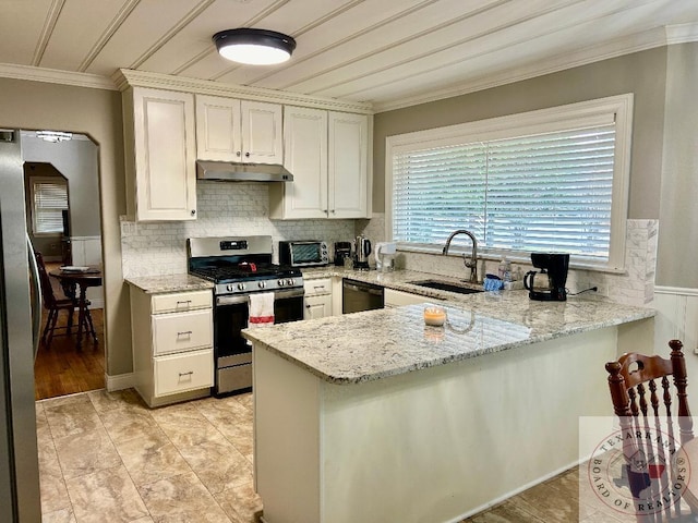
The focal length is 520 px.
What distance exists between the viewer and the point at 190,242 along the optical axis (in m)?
4.19

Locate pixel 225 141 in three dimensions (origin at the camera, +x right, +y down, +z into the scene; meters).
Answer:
(-0.96, -0.93, 4.00)

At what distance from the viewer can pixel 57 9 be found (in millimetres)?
2434

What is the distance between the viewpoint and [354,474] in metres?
1.99

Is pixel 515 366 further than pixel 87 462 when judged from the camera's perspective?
No

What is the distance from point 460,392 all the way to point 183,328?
218 cm

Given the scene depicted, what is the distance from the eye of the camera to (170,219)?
12.6 ft

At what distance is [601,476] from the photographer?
2836mm

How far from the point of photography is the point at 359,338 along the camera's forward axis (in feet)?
7.36

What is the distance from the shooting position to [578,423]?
2793 millimetres

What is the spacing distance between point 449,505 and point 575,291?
1.63 meters

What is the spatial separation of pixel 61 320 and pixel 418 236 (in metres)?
4.86

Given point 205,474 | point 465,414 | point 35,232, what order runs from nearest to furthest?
point 465,414, point 205,474, point 35,232

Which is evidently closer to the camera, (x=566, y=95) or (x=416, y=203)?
(x=566, y=95)

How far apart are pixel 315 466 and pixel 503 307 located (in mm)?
1492

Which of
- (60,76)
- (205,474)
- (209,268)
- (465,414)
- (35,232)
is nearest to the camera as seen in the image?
(465,414)

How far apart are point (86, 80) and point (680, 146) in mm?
3832

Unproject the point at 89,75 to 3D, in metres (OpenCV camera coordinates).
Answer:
(-1.85, -1.33, 3.68)

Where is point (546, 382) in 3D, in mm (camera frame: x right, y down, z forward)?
(988, 607, 2578)

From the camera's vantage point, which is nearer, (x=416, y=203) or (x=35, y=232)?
(x=416, y=203)

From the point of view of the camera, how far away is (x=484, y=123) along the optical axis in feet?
12.4

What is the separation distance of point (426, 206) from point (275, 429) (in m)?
2.68

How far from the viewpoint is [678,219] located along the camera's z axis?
2801 millimetres
